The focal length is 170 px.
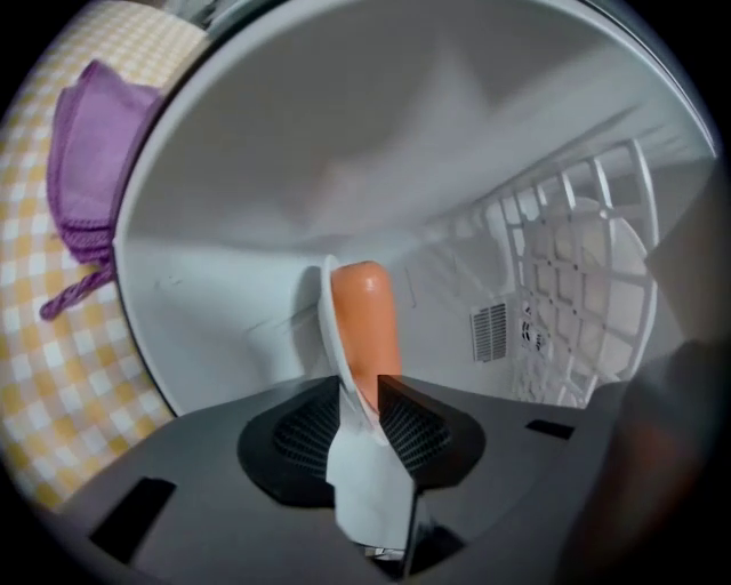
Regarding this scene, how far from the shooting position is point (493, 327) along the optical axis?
0.18m

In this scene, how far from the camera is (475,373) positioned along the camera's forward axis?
19.5cm

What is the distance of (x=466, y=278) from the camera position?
0.18 metres

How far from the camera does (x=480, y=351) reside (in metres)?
0.19

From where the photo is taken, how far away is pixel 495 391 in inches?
7.75

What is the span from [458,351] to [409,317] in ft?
0.26

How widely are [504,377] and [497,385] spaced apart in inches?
0.62

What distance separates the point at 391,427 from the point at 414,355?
0.415 feet

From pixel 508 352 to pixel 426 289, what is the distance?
0.15m

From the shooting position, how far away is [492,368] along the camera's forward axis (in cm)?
19.0

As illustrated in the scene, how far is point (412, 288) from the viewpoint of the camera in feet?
0.62

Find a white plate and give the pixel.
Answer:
(337, 343)

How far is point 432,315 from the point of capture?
7.43 inches

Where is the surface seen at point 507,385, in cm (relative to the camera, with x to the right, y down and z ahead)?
(21.1, 13.9, 19.2)

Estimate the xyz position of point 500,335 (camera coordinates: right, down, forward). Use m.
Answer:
(0.170, 0.055, 0.179)
